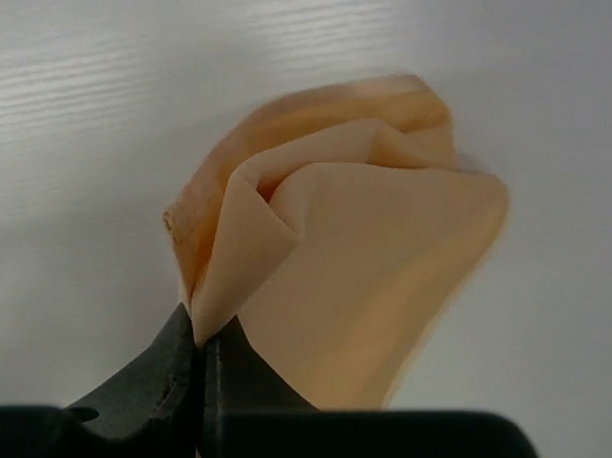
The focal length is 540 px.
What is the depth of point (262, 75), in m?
0.28
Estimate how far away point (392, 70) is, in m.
0.28
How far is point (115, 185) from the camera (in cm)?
29.6
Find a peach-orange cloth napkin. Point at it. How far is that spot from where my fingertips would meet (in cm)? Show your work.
Where the fingertips would meet: at (206, 311), depth: about 14.9 cm
Peach-orange cloth napkin: at (340, 204), depth: about 24.2 cm
Forward = object depth - fingertip depth = 24.2 - 14.9 = 9.3 cm
Right of the fingertips: about 5.6 cm
Down from the fingertips: about -3.6 cm
Total distance = sqrt(forward^2 + right^2 + down^2) = sqrt(9.3^2 + 5.6^2 + (-3.6)^2) = 11.4 cm
